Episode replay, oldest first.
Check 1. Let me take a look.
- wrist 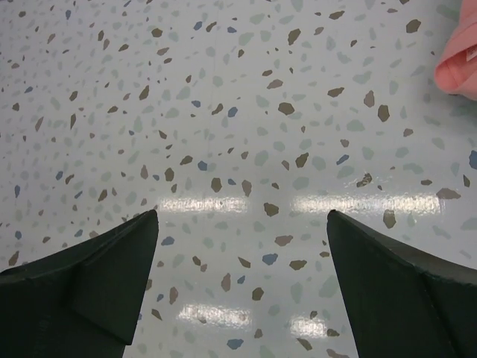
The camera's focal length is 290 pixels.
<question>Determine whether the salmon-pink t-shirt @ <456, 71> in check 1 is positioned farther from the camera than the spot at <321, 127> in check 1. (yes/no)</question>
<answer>No</answer>
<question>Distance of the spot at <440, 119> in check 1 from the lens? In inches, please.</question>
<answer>12.3</answer>
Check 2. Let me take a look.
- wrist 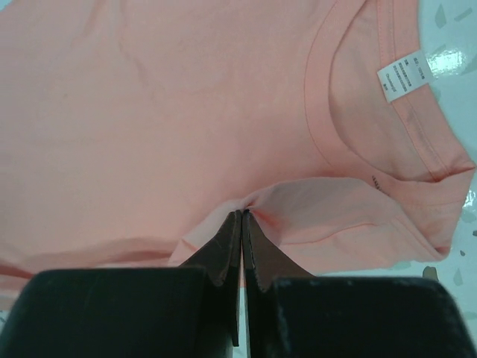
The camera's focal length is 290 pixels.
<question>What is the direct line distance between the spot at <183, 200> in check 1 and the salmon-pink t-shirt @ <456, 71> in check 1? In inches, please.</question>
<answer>12.7</answer>
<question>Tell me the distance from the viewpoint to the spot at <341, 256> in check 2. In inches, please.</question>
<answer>10.2</answer>
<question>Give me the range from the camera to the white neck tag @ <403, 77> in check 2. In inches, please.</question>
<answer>8.7</answer>
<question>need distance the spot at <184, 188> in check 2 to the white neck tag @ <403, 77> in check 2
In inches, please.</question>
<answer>8.6</answer>
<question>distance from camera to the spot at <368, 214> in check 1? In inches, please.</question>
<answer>12.4</answer>
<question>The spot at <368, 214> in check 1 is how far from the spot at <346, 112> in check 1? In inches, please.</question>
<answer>4.8</answer>
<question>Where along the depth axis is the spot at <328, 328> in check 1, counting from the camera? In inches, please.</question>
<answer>12.0</answer>
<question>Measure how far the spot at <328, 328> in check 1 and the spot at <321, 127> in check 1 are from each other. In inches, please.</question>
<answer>8.7</answer>
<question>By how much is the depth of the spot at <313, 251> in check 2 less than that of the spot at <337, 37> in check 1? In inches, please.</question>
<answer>4.0</answer>
